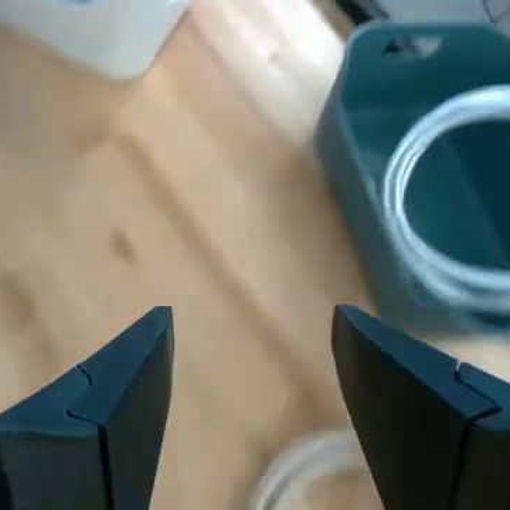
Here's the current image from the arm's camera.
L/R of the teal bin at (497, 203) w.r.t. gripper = right
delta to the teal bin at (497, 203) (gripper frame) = 198 mm to the right, 30 mm down and 243 mm forward
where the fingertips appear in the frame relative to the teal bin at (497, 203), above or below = below
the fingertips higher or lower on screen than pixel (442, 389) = higher
